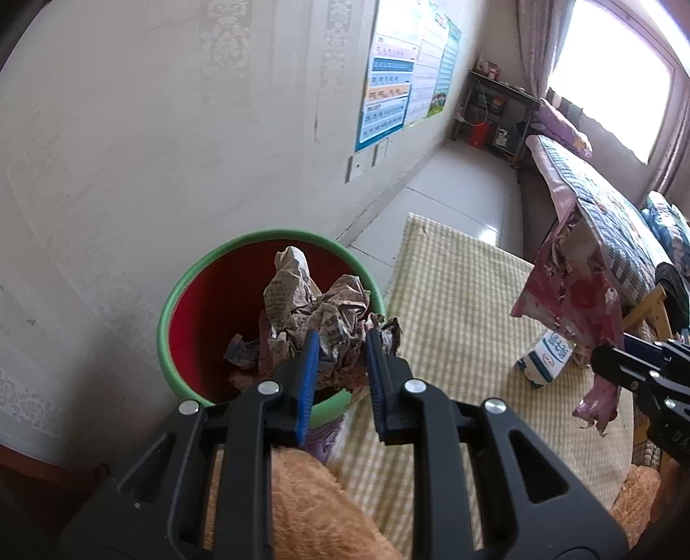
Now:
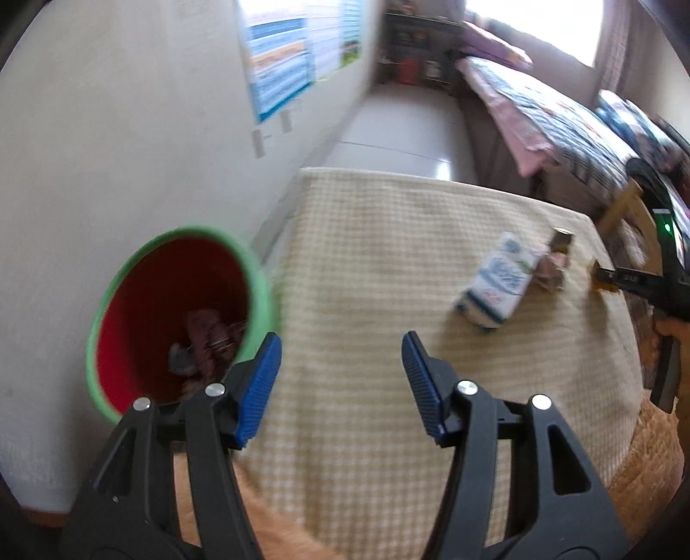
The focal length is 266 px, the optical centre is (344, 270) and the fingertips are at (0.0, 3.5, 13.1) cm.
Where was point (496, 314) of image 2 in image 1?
[546, 374]
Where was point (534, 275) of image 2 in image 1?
[573, 351]
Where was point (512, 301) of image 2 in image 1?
[559, 367]
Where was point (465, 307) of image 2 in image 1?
[525, 365]
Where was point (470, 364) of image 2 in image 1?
[519, 410]
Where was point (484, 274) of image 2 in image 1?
[544, 342]
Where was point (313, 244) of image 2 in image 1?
[418, 285]
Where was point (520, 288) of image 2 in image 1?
[564, 358]
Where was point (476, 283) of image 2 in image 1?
[537, 347]
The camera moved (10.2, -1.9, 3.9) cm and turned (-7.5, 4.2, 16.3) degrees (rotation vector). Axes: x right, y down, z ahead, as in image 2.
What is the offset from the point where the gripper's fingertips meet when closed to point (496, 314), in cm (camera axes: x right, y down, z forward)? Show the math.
Same point in image 1: (546, 374)
Lens distortion: too large to triangulate
Depth by eye ≈ 21.3 cm
Right of the camera ≈ 14.0 cm
Down from the camera ≈ 4.0 cm
From the fingertips = (right, down, depth) − fingertips = (14.0, 4.0, 21.3) − (0.0, 3.5, 13.1) = (14.0, 0.5, 8.2) cm
Would closing now pinch that exact spot? no
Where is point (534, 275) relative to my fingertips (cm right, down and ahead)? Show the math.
Same point in image 1: (573, 351)
Lens distortion: too large to triangulate
Depth by eye ≈ 25.5 cm
Right of the camera ≈ 22.4 cm
Down from the camera ≈ 0.6 cm
From the fingertips = (right, down, depth) − fingertips = (22.4, 0.6, 25.5) − (0.0, 3.5, 13.1) = (22.4, -2.9, 12.4) cm
Would closing now pinch that exact spot? no
